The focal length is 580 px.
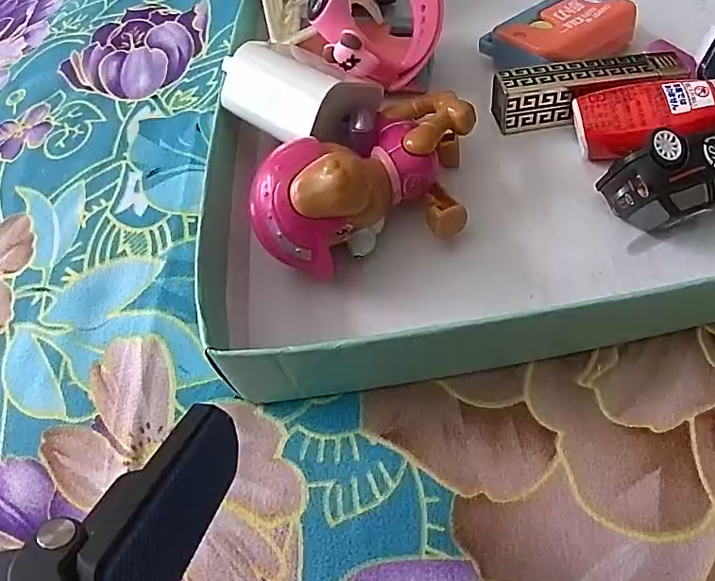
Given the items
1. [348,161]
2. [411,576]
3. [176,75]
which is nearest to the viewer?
[411,576]

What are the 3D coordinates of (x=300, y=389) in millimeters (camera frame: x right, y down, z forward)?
(-16, 27, 157)

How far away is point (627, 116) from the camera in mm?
174

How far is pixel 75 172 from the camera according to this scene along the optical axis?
0.230 metres

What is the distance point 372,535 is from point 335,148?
104mm

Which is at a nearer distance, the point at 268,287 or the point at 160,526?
the point at 160,526

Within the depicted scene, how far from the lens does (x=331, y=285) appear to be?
0.180 meters

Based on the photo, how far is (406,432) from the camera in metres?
0.154

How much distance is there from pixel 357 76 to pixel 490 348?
104mm

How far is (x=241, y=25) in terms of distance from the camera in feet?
0.751

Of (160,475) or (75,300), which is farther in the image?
(75,300)

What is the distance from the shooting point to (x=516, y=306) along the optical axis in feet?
0.551

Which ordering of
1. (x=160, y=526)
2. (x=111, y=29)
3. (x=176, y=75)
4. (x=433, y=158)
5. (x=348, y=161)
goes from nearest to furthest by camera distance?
1. (x=160, y=526)
2. (x=348, y=161)
3. (x=433, y=158)
4. (x=176, y=75)
5. (x=111, y=29)

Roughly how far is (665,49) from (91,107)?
0.898 feet

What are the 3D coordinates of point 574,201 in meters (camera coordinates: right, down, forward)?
(0.073, -0.030, 0.185)

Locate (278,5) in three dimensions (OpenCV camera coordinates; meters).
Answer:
(-0.035, -0.108, 0.203)

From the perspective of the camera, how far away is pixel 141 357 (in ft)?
0.576

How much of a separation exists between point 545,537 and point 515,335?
0.053 meters

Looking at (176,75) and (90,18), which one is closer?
(176,75)

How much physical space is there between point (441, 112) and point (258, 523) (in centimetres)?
13.4

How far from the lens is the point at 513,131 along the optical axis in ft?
0.674

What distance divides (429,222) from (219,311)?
6.9 cm

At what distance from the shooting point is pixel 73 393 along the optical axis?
0.562 feet
